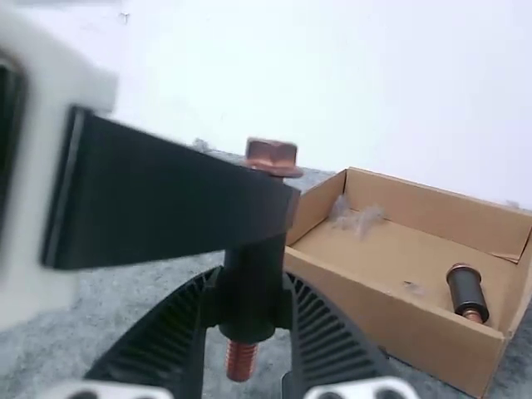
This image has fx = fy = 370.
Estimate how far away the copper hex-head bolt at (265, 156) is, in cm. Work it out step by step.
Actual size ≈ 1.5 cm
Endpoints: (246, 154), (295, 161)
Size in pixels = sqrt((295 - 246)^2 + (161 - 154)^2) = 49 px
Distance from the camera = focal length * actual size / size in pixels = 370 * 1.5 / 49 = 11.3 cm
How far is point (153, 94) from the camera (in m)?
0.593
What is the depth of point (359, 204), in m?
0.356
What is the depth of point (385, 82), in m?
0.410
